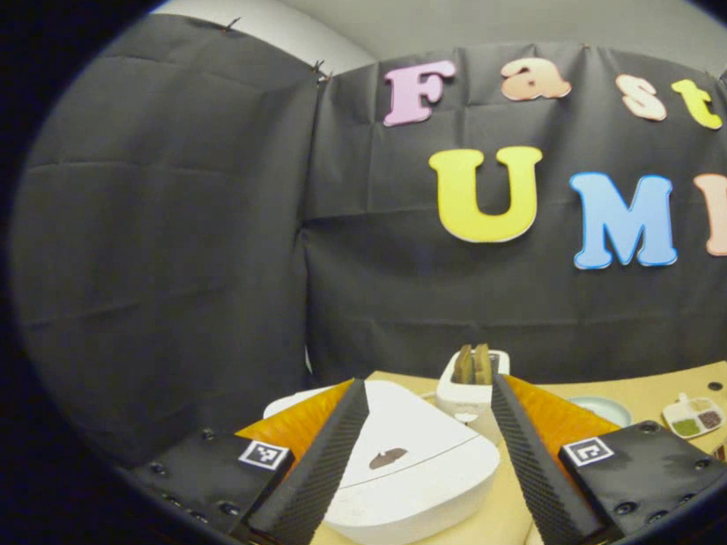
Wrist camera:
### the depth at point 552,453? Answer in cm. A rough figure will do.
Approx. 6 centimeters

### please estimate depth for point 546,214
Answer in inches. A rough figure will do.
Approx. 25 inches

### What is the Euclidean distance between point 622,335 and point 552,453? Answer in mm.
Approx. 823 millimeters

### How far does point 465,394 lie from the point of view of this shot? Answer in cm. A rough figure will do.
Approx. 44 centimeters

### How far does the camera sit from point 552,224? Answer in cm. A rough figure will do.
Approx. 64 centimeters

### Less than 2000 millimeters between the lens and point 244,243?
Yes

